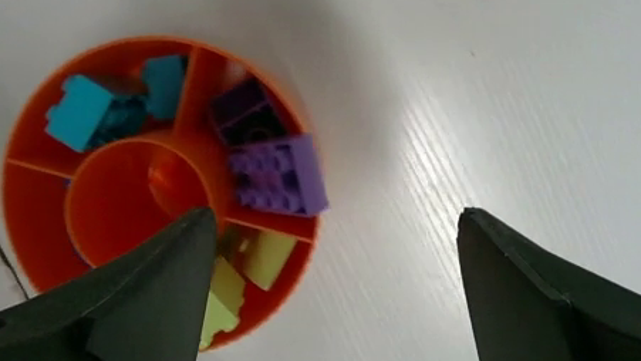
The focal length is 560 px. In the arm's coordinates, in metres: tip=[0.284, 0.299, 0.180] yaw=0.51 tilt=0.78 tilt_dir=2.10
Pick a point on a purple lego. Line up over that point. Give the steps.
Purple lego: pixel (276, 175)
Where the gripper would land: (345, 147)
Gap right in the image ~ -0.027 m
Gap up in the image ~ -0.001 m
Image right, in the arm's axes = (cos(yaw), sin(yaw)) = (cos(0.51), sin(0.51)) = (0.873, 0.488)
Image up, in the arm's axes = (-sin(yaw), cos(yaw)) = (-0.488, 0.873)
Move = gap right * image right + gap up * image up = -0.027 * (0.873, 0.488) + (-0.001) * (-0.488, 0.873) = (-0.023, -0.014) m
Goal = tip + move = (0.284, 0.299) + (-0.023, -0.014) = (0.261, 0.285) m
Distance to move = sqrt((-0.023)**2 + (-0.014)**2) = 0.027 m
Already lined up (within 0.02 m)? 0.027 >= 0.02, so no
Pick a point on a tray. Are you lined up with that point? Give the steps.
Tray: pixel (34, 215)
Where the gripper would land: (345, 147)
Gap right in the image ~ -0.152 m
Gap up in the image ~ -0.025 m
Image right, in the arm's axes = (cos(yaw), sin(yaw)) = (cos(0.51), sin(0.51)) = (0.873, 0.488)
Image up, in the arm's axes = (-sin(yaw), cos(yaw)) = (-0.488, 0.873)
Move = gap right * image right + gap up * image up = -0.152 * (0.873, 0.488) + (-0.025) * (-0.488, 0.873) = (-0.120, -0.096) m
Goal = tip + move = (0.284, 0.299) + (-0.120, -0.096) = (0.164, 0.203) m
Distance to move = sqrt((-0.120)**2 + (-0.096)**2) = 0.154 m
Lined up (within 0.02 m)? 0.154 >= 0.02, so no
